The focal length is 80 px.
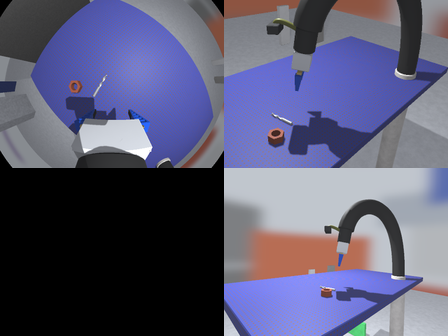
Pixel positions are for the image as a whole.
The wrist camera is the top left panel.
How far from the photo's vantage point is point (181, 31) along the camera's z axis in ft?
3.558

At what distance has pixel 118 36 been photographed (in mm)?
250

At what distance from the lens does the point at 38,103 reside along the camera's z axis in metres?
1.282

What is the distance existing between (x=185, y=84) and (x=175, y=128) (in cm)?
20.0

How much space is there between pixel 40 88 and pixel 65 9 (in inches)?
19.57

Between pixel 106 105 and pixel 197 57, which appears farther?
pixel 197 57

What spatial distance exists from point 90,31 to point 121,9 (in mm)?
178

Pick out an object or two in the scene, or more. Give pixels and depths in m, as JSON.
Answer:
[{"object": "nut", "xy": [72, 86], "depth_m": 0.250}]

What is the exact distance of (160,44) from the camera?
0.796ft

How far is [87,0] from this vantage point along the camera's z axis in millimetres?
340

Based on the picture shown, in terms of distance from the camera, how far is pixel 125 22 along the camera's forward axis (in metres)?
0.247

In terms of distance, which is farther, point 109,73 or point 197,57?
point 197,57

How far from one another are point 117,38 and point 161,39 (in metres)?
0.175

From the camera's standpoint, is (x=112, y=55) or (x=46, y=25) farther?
(x=46, y=25)

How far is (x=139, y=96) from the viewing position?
0.251 m

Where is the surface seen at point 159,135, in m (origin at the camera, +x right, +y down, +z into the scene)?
(0.198, 0.214, 0.249)

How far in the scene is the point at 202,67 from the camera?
42.00 inches

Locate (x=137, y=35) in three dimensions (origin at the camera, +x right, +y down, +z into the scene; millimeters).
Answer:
(91, -174, 247)
